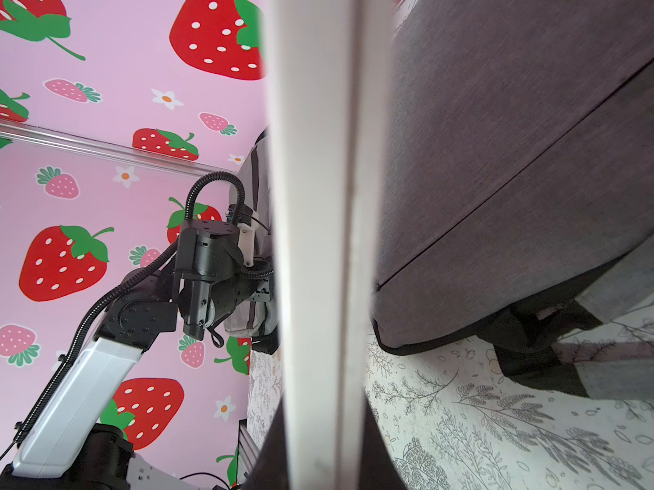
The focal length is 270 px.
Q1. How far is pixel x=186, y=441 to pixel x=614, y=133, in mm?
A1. 1011 mm

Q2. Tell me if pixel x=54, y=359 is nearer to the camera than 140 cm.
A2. yep

